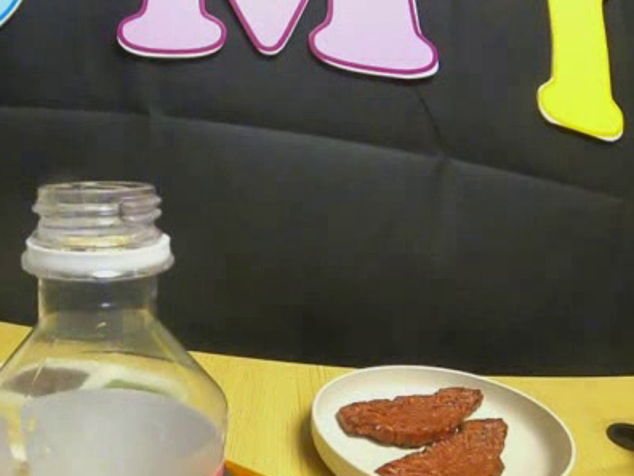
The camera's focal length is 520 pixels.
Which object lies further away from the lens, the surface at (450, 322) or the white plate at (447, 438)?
the surface at (450, 322)
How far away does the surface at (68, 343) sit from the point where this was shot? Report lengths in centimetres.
around 9.6cm
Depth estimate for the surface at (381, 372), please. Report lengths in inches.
around 16.7in
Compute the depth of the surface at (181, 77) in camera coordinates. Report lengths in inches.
around 19.6in
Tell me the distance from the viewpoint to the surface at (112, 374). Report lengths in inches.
around 3.7in
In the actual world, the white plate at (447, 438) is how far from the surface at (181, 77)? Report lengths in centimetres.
around 44.0cm
